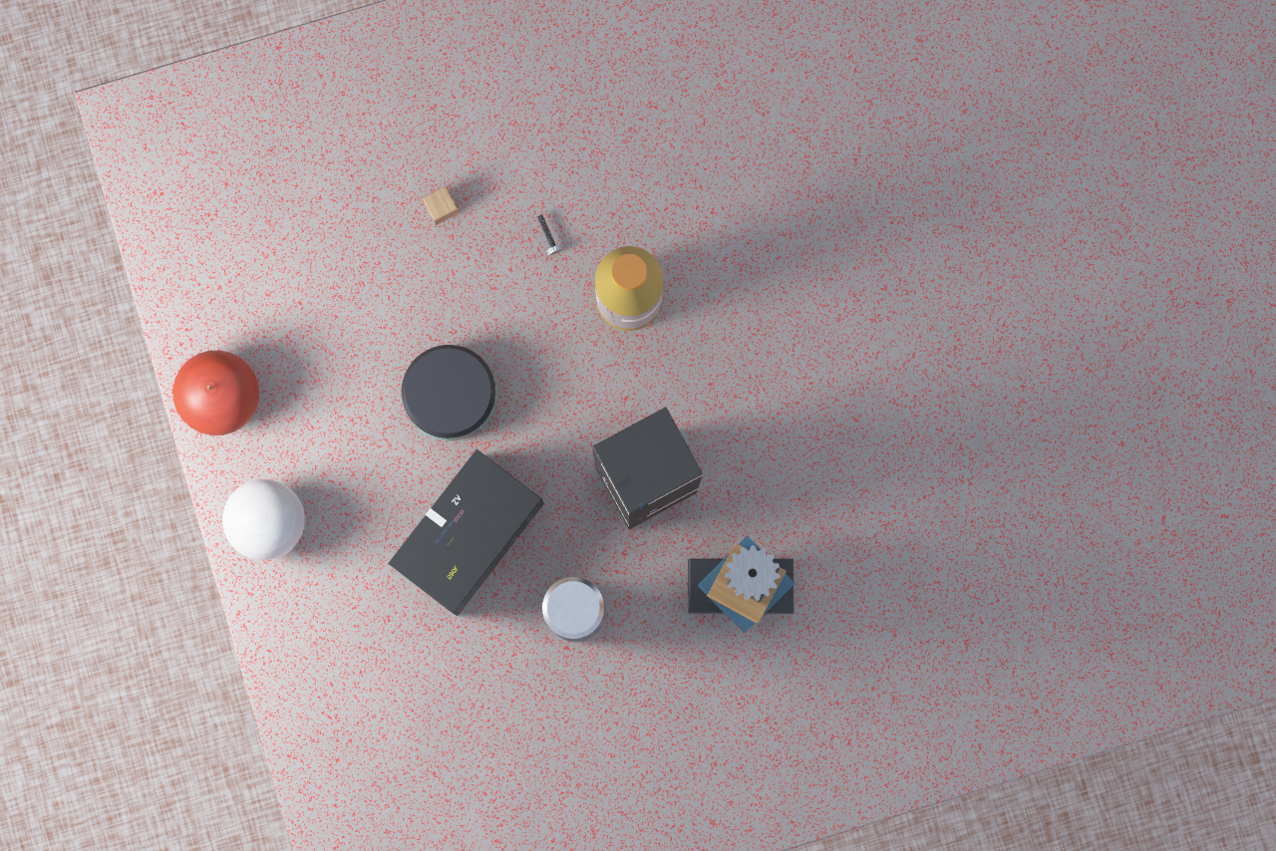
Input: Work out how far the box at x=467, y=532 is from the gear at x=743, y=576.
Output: Somewhere around 27 cm.
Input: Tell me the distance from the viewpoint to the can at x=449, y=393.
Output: 239 cm or so.
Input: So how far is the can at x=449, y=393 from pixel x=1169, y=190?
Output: Straight line: 69 cm.
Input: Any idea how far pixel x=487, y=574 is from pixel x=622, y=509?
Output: Estimated: 16 cm.
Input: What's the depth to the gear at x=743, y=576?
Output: About 223 cm.
